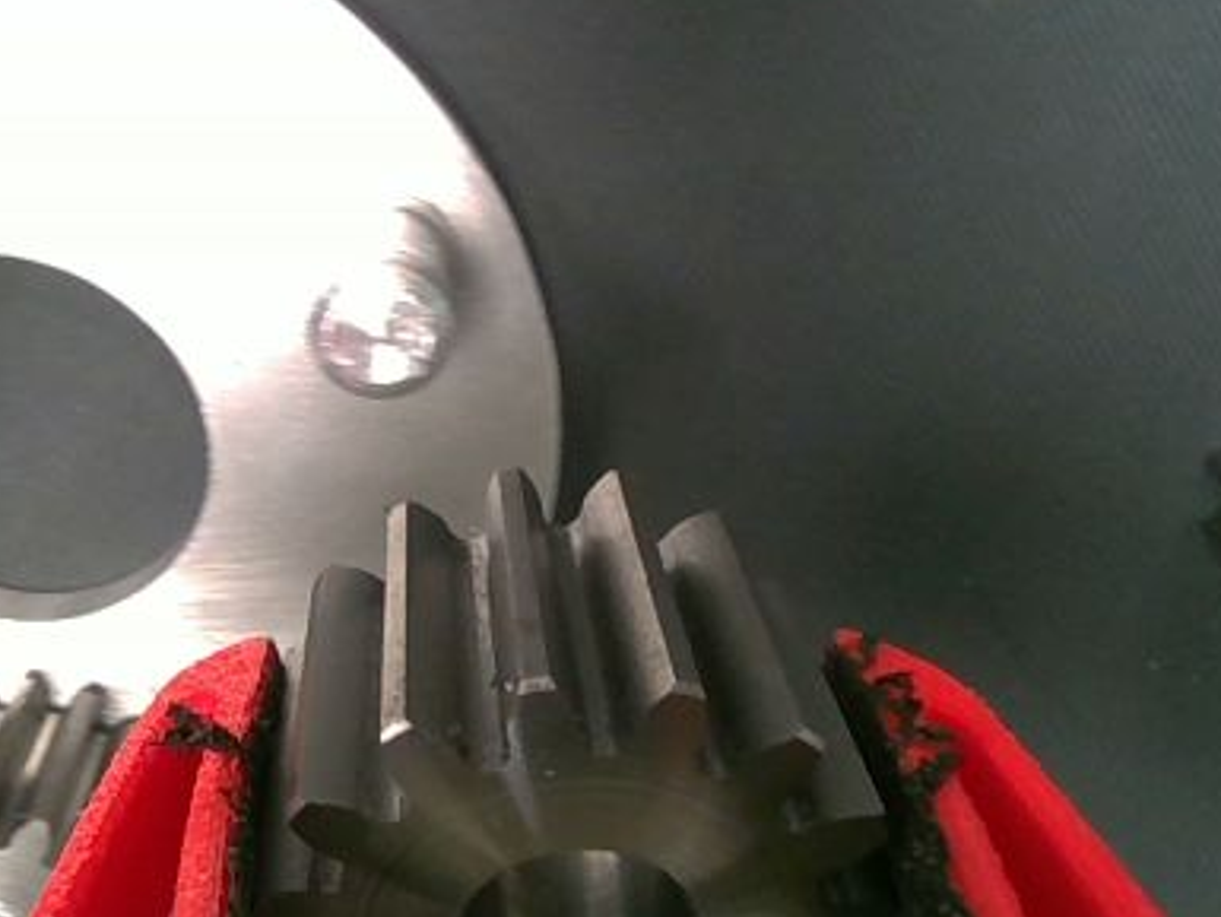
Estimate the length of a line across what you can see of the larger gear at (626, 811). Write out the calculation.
True span ≈ 3.7 cm
Opposite edges: (286, 767), (877, 845)
Apparent span = √((877 − 286)² + (845 − 767)²) = 596 px
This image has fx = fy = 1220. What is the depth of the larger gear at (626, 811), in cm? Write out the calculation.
Depth = focal length × true span ÷ apparent span = 1220 × 3.7 ÷ 596 = 7.6 cm
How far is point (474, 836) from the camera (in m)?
0.075
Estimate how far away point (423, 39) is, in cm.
14.4
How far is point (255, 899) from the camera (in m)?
0.074
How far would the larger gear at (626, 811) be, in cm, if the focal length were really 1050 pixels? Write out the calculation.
Depth = focal length × true span ÷ apparent span = 1050 × 3.7 ÷ 596 = 6.5 cm
